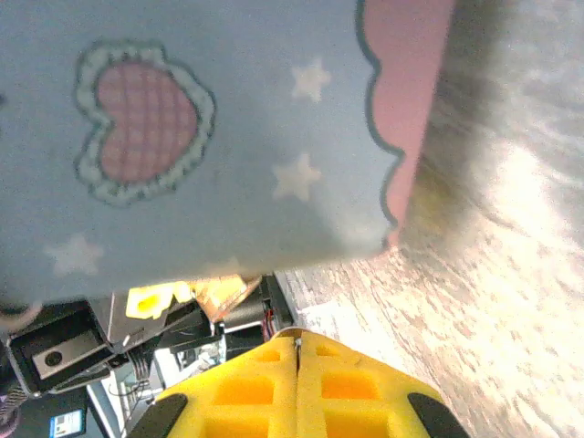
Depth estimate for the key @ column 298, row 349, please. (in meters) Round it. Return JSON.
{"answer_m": 0.08}

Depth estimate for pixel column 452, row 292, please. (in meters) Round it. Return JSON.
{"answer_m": 0.07}

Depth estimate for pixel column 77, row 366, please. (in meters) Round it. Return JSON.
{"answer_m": 0.15}

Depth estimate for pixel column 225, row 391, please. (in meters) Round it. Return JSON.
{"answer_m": 0.07}

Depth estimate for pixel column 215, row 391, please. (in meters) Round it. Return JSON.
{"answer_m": 0.07}

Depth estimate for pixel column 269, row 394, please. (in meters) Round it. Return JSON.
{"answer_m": 0.07}

